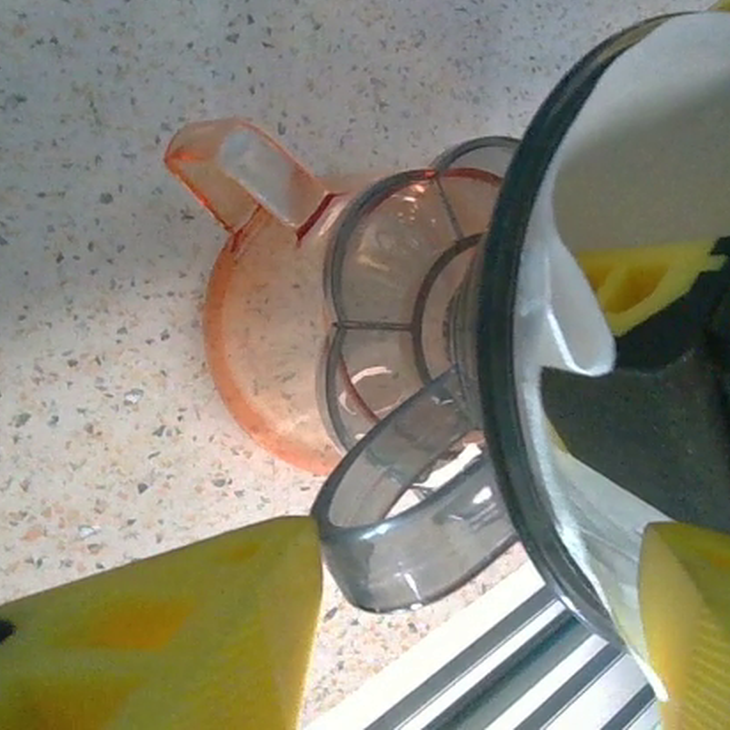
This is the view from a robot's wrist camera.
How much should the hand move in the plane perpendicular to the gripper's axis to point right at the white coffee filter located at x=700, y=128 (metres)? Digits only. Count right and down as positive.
0.037, -0.046
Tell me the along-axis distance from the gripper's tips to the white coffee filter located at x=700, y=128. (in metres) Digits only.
0.051
